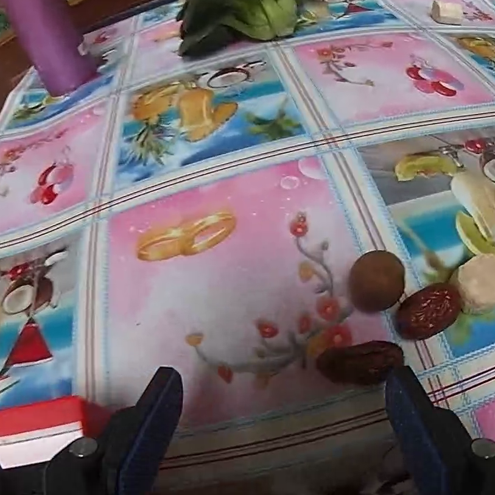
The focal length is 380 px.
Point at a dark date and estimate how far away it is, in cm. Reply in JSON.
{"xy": [363, 362], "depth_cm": 13.0}
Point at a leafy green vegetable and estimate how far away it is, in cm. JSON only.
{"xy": [250, 0], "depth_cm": 24.6}
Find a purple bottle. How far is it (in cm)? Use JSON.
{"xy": [37, 12], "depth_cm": 22.6}
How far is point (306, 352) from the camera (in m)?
0.148
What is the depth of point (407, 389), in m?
0.099
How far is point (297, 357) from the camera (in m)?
0.148
